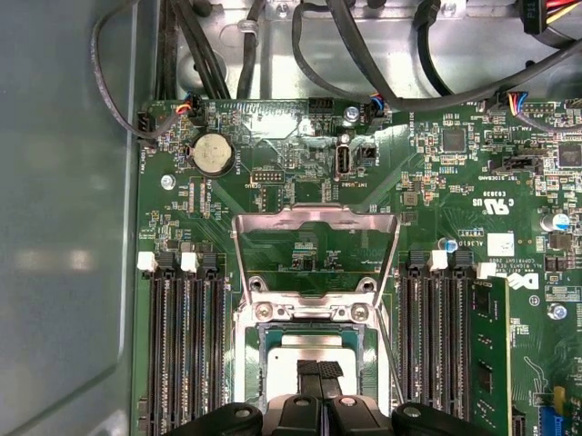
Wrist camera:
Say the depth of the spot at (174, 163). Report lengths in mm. From the viewpoint of this photo, the spot at (174, 163) is 187 millimeters away.
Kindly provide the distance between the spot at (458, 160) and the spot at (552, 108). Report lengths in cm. The actual distance between the spot at (458, 160) and the spot at (552, 108) is close to 5.5 centimeters.
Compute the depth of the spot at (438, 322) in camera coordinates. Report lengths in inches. From the lens, the spot at (438, 322) is about 6.9 inches away.
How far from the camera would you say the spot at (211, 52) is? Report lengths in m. The depth of the spot at (211, 52) is 0.200 meters.
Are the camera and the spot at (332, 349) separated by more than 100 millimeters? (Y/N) Y
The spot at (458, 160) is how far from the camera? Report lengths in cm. In camera coordinates, the spot at (458, 160) has a depth of 18.2 centimeters.
